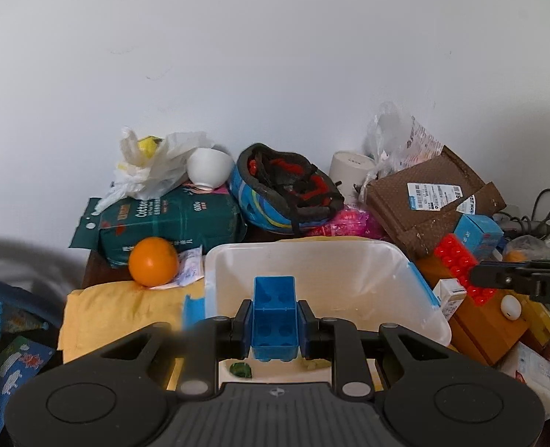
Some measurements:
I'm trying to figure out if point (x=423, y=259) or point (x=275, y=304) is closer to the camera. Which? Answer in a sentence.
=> Of point (x=423, y=259) and point (x=275, y=304), the camera is closer to point (x=275, y=304).
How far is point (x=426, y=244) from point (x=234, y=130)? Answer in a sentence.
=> The straight-line distance between point (x=426, y=244) and point (x=234, y=130) is 45.6cm.
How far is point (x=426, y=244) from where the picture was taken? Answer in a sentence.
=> The camera sees point (x=426, y=244) at a depth of 43.8cm.
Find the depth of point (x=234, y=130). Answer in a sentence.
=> The distance between the lens and point (x=234, y=130) is 57.8cm.
